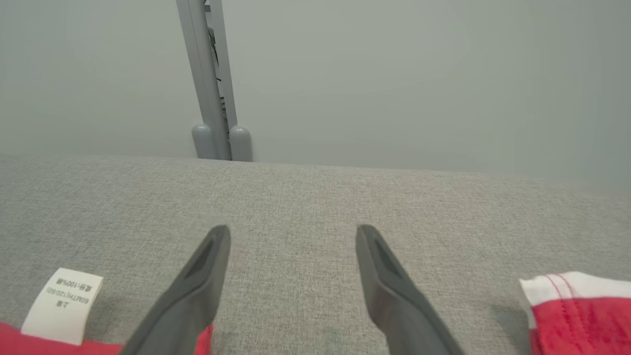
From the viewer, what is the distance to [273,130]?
580 mm

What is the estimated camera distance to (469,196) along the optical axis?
0.823 feet

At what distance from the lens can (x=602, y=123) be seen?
54.2cm

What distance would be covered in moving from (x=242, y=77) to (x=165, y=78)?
13.6 centimetres

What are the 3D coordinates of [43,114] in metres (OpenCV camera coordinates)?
(-0.537, -0.128, 0.573)

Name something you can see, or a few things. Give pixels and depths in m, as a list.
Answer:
- plain pale wall (451, 47): 0.488 m
- grey upright post (208, 60): 0.518 m

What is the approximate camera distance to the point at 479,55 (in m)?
0.49

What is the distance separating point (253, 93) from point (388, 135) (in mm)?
247

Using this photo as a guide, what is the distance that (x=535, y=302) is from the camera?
13.7cm

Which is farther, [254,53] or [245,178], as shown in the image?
[254,53]

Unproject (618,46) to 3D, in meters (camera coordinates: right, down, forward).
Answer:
(0.428, -0.185, 0.475)

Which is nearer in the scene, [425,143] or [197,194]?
[197,194]

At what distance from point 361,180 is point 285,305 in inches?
5.58

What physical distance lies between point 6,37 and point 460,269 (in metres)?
0.74

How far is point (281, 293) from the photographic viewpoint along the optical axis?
0.526 feet

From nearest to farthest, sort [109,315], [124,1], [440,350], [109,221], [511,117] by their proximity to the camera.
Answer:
[440,350] < [109,315] < [109,221] < [124,1] < [511,117]

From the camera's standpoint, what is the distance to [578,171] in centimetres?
59.5

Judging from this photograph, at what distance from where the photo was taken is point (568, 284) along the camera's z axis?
13.6cm
